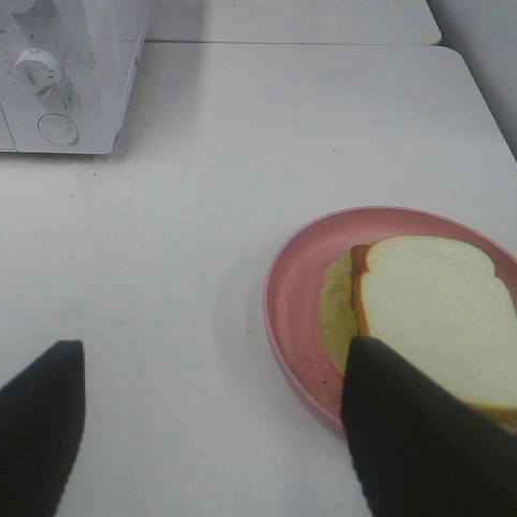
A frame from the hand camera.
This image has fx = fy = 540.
Q1. On screen, must the pink plate at pixel [294, 282] move down or up to reach the round button at pixel [57, 128]?
(A) down
(B) up
A1. (B)

Q2. Based on the photo, is the round button at pixel [57, 128] narrow enough to grip with fingers that open to 48mm?
(A) No
(B) Yes
A2. (B)

Q3. Looking at the frame, which way is the microwave at pixel [16, 75] from the pink plate at pixel [294, 282], up or down?
(A) down
(B) up
A3. (B)

